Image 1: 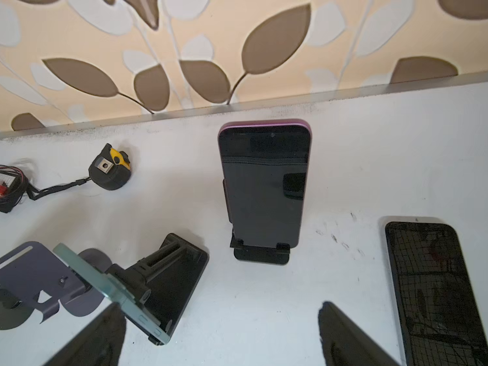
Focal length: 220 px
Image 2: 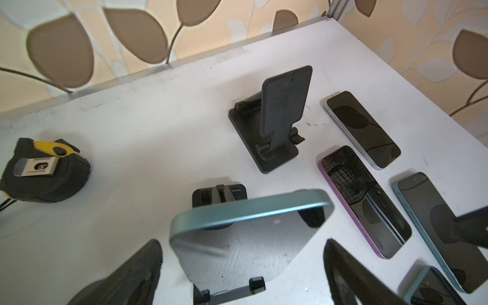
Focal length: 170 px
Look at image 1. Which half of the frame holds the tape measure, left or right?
left
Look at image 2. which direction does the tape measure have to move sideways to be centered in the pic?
right
